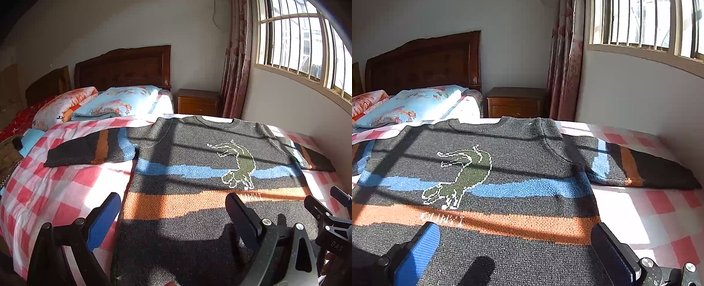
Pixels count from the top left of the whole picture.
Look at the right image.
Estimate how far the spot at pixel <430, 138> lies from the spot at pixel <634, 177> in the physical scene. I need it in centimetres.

42.7 centimetres

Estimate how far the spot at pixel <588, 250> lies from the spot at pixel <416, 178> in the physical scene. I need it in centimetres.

27.5 centimetres

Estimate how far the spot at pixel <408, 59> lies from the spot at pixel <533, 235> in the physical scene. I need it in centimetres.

188.4 centimetres

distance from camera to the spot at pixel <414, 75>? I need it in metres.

1.405 metres

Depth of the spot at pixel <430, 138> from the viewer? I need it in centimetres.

36.5 centimetres

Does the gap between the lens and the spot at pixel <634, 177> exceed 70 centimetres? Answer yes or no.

no

